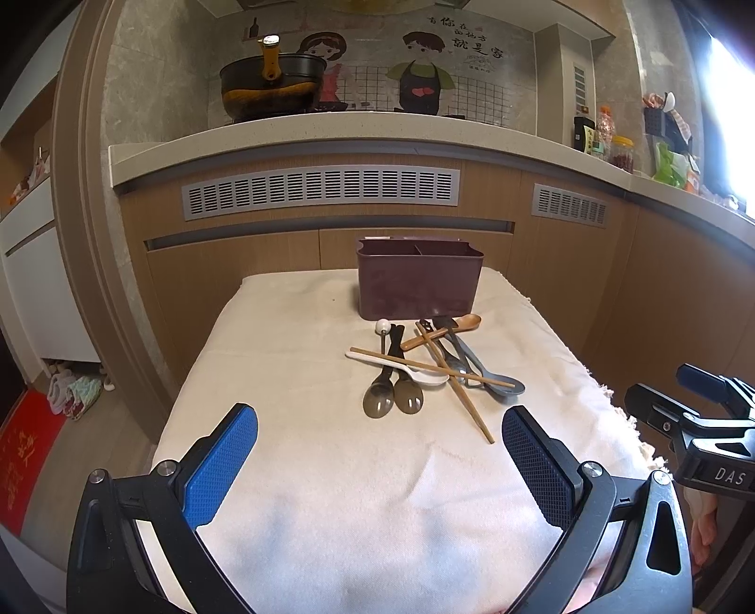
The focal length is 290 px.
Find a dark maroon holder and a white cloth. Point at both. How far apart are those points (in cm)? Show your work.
Dark maroon holder: at (410, 278), depth ≈ 40.2 cm
White cloth: at (344, 510), depth ≈ 19.3 cm
Offset across the image ≈ 22.1 cm
Depth offset = 40.2 - 19.3 = 20.9 cm
Straight-line distance = sqrt(offset across the image^2 + depth offset^2) = sqrt(22.1^2 + 20.9^2) = 30.4 cm
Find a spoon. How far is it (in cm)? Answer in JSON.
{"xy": [407, 393], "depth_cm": 30.6}
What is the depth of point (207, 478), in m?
0.07
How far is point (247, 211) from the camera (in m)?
0.52
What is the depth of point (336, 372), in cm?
33.5
